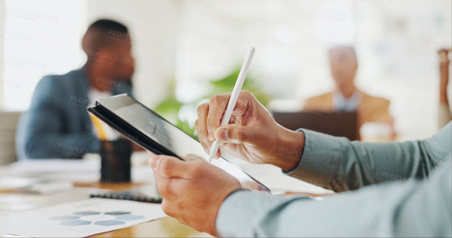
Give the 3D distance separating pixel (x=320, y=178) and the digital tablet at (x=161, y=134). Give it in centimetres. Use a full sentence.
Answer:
In the real scene, pixel (x=320, y=178) and the digital tablet at (x=161, y=134) are separated by 25.8 cm, point to point.
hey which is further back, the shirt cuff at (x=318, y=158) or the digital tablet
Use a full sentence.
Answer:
Between the shirt cuff at (x=318, y=158) and the digital tablet, the one lying at greater depth is the shirt cuff.
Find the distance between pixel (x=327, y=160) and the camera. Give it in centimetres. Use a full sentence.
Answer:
The picture puts pixel (x=327, y=160) at a depth of 54.5 cm.
